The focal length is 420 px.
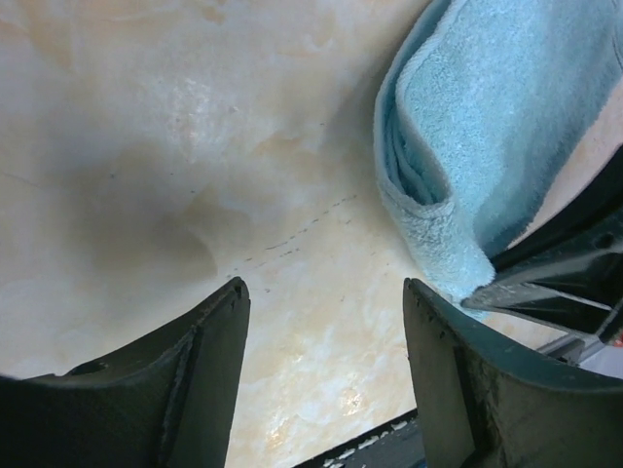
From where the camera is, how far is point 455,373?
8.8 cm

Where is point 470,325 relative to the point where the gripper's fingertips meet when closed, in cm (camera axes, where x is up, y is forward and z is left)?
(-0.2, -5.1, -3.3)

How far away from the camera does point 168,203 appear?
138 mm

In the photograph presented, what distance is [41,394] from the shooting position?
44mm

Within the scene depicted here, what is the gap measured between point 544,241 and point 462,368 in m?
0.182

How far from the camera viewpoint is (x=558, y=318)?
0.793 feet

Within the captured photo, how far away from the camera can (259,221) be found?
163mm

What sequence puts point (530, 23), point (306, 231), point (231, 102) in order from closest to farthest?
1. point (231, 102)
2. point (306, 231)
3. point (530, 23)

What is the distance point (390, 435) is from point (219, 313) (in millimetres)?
240

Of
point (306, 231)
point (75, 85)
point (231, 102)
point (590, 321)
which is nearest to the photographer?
point (75, 85)

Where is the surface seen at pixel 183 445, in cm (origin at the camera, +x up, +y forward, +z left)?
(-4.1, 8.2, 2.5)

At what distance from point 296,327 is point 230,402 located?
8.0cm

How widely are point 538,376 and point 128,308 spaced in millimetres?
125

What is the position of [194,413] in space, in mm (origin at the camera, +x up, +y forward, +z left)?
(-37, 87, 24)

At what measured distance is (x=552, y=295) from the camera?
0.238 meters

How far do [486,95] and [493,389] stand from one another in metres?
0.175

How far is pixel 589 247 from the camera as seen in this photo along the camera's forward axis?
8.45 inches

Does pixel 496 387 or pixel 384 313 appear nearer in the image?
pixel 496 387

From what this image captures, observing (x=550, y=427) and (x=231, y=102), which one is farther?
(x=231, y=102)

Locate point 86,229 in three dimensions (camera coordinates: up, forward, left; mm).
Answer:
(1, 126, 67)

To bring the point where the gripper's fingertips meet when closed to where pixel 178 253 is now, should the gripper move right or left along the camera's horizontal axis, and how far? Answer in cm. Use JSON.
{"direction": "left", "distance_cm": 5.1}

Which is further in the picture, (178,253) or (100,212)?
(178,253)

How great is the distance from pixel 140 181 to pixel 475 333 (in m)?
0.104

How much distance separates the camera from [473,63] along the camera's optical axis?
0.191 metres

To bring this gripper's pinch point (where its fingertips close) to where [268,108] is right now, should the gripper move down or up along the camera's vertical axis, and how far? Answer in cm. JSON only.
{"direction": "up", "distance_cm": 6.3}

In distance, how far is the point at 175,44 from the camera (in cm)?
12.2

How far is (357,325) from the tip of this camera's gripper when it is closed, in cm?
8.7
